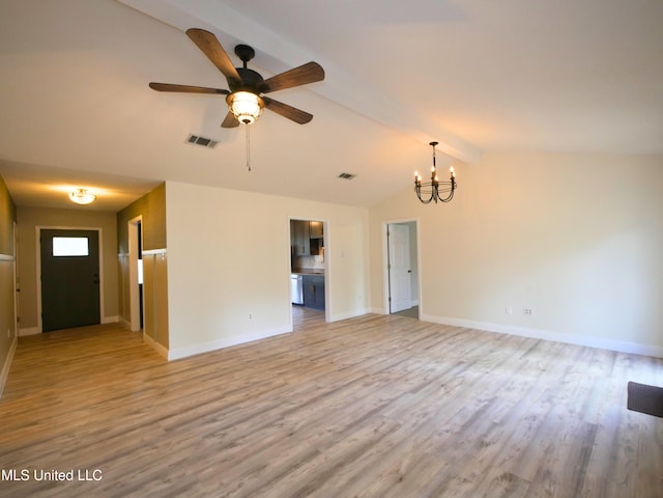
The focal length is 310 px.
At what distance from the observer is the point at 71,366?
4156mm

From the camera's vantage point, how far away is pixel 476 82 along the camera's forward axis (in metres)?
2.56

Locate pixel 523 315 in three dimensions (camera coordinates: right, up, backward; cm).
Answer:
(311, -108, -505)

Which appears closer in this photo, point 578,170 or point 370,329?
point 578,170

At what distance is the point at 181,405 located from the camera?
9.78 feet

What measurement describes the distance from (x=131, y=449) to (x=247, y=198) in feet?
11.9

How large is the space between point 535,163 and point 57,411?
669 cm

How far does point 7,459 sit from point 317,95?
386 centimetres

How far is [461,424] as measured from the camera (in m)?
2.55

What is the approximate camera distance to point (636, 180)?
4.08 m

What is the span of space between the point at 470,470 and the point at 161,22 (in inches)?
142

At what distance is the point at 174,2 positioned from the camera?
1774mm

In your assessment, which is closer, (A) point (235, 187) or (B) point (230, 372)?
(B) point (230, 372)

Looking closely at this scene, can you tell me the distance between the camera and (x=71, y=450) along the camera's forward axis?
2.33 metres

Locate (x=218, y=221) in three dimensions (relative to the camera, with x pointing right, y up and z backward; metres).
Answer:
(-1.74, 0.42, -4.78)

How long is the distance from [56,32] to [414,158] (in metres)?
4.48

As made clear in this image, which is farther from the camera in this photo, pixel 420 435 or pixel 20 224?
pixel 20 224

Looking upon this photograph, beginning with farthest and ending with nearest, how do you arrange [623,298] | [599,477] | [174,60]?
[623,298] > [174,60] > [599,477]

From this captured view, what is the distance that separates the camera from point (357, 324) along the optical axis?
20.0 feet

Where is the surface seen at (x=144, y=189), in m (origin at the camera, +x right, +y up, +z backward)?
(-2.89, 0.92, -4.83)

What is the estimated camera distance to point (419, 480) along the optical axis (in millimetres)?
1939

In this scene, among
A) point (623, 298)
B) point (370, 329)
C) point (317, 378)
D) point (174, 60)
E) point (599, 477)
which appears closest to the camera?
point (599, 477)

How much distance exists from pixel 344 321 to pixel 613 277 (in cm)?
431
